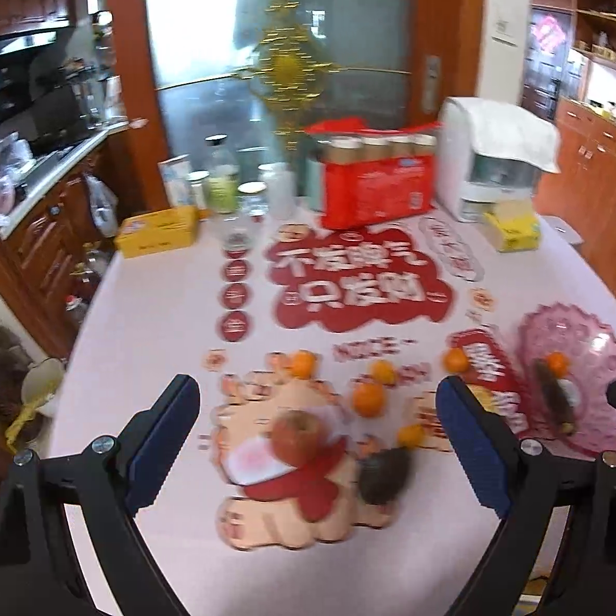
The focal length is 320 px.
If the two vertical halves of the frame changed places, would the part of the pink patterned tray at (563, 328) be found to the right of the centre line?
No

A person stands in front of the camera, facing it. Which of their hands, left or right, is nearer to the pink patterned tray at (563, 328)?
Left

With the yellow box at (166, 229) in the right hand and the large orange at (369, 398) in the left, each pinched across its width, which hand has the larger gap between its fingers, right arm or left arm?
Right arm

